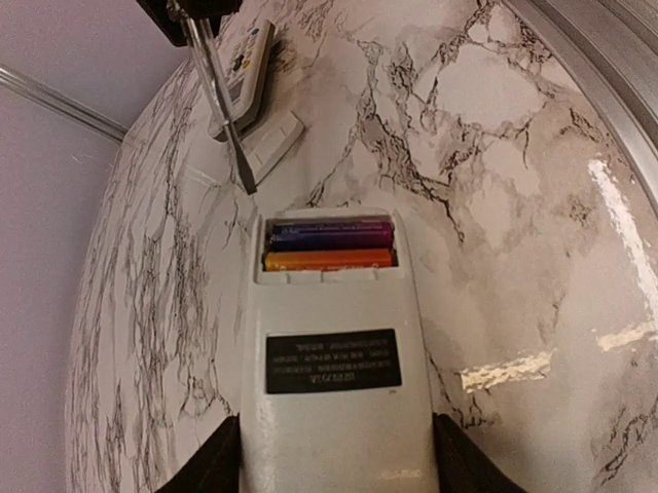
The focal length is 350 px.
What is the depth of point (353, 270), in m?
0.110
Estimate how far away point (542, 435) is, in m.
0.078
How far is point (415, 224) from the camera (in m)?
0.129
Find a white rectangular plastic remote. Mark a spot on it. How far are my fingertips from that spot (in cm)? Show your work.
Where the fingertips would meet: at (339, 434), depth ≈ 9.3 cm
White rectangular plastic remote: at (348, 428), depth ≈ 8.2 cm
Forward = object depth − fingertip depth = 8.2 − 9.3 = -1.1 cm
Right of the fingertips ≈ 0.2 cm
Down from the fingertips ≈ -0.8 cm
Distance = √(forward² + right² + down²) = √((-1.1)² + 0.2² + (-0.8)²) = 1.4 cm
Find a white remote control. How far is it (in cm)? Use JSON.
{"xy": [245, 72], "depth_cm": 23.6}
